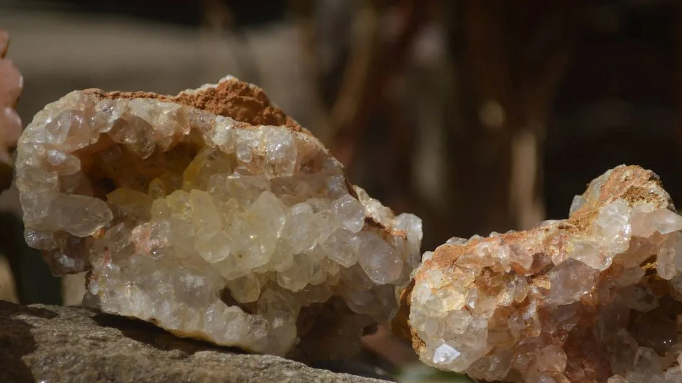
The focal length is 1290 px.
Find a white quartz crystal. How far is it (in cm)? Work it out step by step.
Location: (213, 223)
Edge pixels: (19, 154), (398, 289)
Span in the image = sqrt((398 - 19)^2 + (289 - 154)^2) = 402 px
Real span: about 8.0 cm
Distance = focal length * real span / span in the image = 1290 * 8.0 / 402 = 25.7 cm
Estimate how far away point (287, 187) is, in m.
0.26
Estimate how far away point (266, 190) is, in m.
0.26
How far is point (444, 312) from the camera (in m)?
0.25
